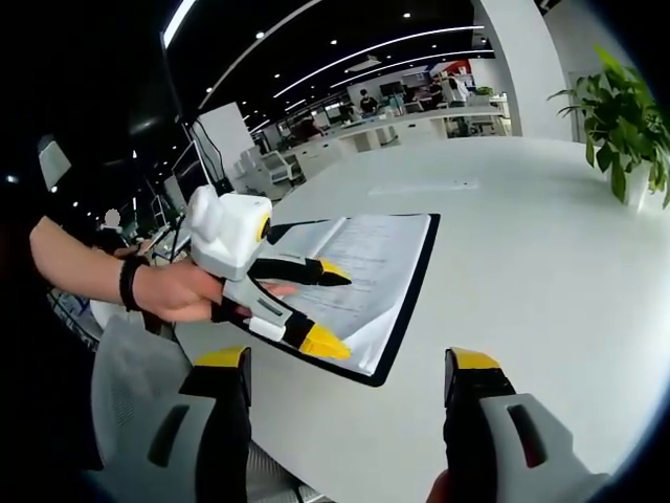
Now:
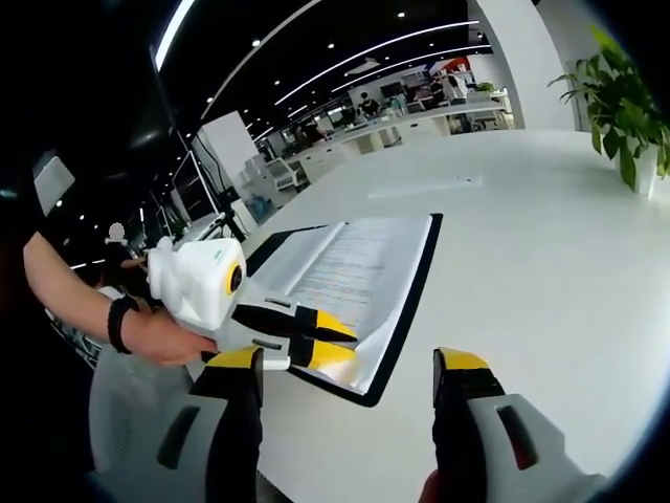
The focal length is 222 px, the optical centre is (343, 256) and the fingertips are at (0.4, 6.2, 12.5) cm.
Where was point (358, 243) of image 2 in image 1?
[360, 237]
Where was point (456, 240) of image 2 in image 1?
[454, 240]
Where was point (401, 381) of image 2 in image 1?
[405, 363]
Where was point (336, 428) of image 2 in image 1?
[341, 408]
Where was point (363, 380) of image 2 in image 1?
[370, 362]
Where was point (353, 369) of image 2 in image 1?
[359, 351]
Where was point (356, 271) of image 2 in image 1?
[359, 263]
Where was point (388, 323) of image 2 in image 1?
[391, 311]
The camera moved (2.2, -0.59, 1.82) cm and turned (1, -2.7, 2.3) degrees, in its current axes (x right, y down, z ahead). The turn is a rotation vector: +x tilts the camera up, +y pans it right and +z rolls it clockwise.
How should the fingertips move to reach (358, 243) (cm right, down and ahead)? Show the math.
Match in image 1: (360, 237)
Lens distortion: small
Without the rotation = (360, 237) rotated by (-1, 2.7, -2.3) degrees = (370, 240)
Shift in x = 370 - 358 = 12 px
Pixels from centre = 370 - 343 = 27 px
Depth = (focal length * move right - pixels from centre * move ahead) / shift = (222 * 2.2 - 27 * 1.82) / 12 = (488.4 - 49.14) / 12 = 439.26 / 12 = 36.6 cm
Right of the camera = (x - centre x) * depth / focal length = (358 - 343) * 36.6 / 222 = 2.5 cm
Down from the camera = (y - centre y) * depth / focal length = (243 - 256) * 36.6 / 222 = -2.1 cm
From the fingertips = (right, down, depth) - fingertips = (2.5, -2.1, 36.6) - (0.4, 6.2, 12.5) = (2.1, -8.3, 24.1) cm
Would closing now pinch that exact spot? no
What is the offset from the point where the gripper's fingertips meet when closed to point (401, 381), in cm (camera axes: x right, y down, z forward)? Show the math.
Match in image 1: (405, 363)
Lens distortion: large, but it has little effect on this depth
Without the rotation = (405, 363) rotated by (-1, 2.7, -2.3) degrees = (421, 367)
Shift in x = 421 - 401 = 20 px
Pixels from centre = 421 - 343 = 78 px
Depth = (focal length * move right - pixels from centre * move ahead) / shift = (222 * 2.2 - 78 * 1.82) / 20 = (488.4 - 141.96) / 20 = 346.44 / 20 = 17.3 cm
Right of the camera ~ 5.2 cm
Down from the camera ~ 11.4 cm
From the fingertips = (right, down, depth) - fingertips = (5.2, 11.4, 17.3) - (0.4, 6.2, 12.5) = (4.8, 5.2, 4.8) cm
Would closing now pinch that exact spot? no
